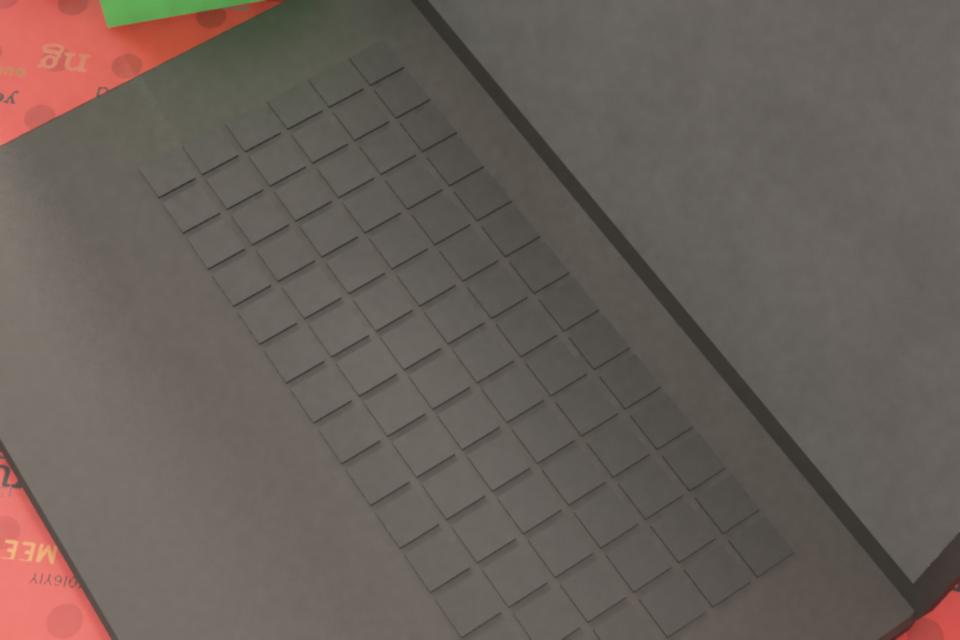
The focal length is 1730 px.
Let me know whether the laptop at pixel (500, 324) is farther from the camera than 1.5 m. No.
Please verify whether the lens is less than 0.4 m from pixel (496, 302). No.
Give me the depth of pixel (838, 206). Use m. 0.547 m.
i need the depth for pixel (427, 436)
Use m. 0.611 m.
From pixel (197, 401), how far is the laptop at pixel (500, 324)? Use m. 0.113 m.
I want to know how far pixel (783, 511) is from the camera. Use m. 0.599 m.
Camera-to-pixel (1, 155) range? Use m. 0.670 m.
